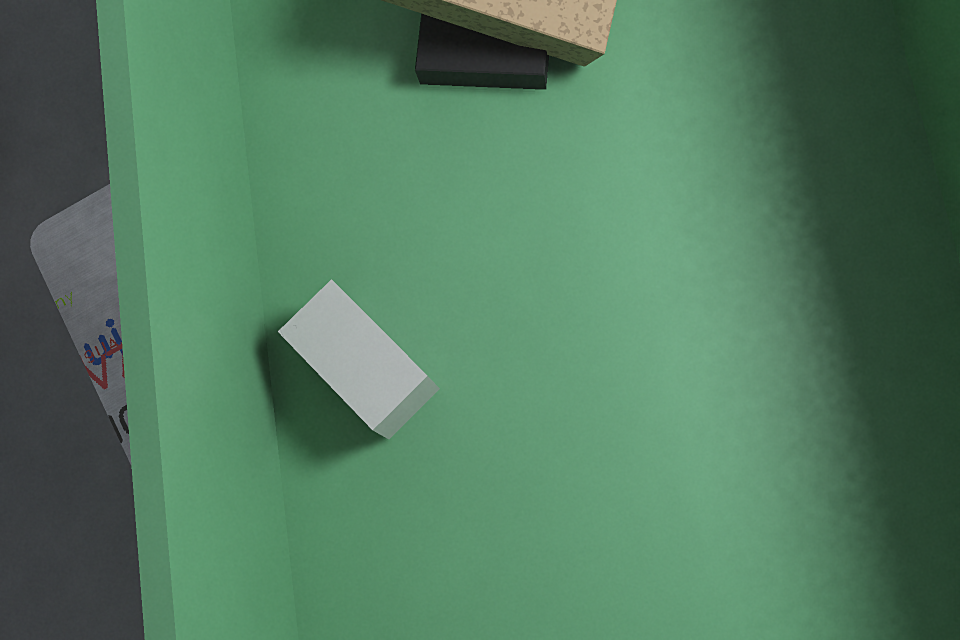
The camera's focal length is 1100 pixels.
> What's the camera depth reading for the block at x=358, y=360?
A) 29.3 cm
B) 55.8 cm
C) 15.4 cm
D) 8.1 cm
B)
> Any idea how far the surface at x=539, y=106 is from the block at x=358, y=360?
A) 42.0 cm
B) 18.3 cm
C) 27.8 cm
B)
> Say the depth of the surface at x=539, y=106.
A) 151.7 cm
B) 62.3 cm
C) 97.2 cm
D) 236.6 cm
B)
